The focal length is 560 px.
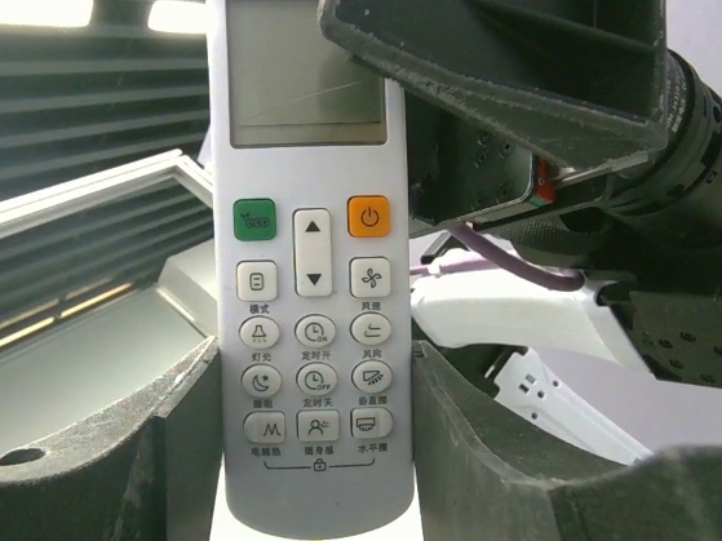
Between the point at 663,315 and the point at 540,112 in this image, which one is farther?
the point at 663,315

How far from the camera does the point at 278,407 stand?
128 millimetres

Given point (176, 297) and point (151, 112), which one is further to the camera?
point (176, 297)

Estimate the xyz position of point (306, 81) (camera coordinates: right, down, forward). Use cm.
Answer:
(-1.2, -4.2, 12.6)

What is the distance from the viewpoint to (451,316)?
41.3cm

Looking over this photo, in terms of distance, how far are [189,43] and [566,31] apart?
327.5 centimetres

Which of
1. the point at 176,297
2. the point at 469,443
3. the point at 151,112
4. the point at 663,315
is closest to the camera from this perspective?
the point at 469,443

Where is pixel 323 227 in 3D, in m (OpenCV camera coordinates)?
(-0.009, -0.010, 0.127)

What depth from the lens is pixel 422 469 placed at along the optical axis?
11.0 cm

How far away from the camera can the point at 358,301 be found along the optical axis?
0.419 feet

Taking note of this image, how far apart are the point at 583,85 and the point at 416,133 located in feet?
0.206

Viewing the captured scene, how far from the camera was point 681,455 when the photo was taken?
0.108 feet

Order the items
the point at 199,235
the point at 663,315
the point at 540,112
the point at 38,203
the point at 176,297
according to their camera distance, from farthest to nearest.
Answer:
the point at 199,235 → the point at 176,297 → the point at 38,203 → the point at 663,315 → the point at 540,112

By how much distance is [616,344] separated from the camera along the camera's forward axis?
11.46 inches

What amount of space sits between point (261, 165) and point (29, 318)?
3.978 m

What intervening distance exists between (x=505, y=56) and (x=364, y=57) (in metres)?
0.035

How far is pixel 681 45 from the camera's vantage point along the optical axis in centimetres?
58.5

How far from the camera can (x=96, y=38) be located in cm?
243.9

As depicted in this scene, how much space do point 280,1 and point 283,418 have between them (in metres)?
0.094

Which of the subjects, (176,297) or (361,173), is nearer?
(361,173)

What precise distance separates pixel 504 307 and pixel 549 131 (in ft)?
0.791

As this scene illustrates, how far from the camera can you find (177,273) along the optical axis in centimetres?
416.7

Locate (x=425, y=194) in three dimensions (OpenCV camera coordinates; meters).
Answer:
(0.022, -0.026, 0.191)
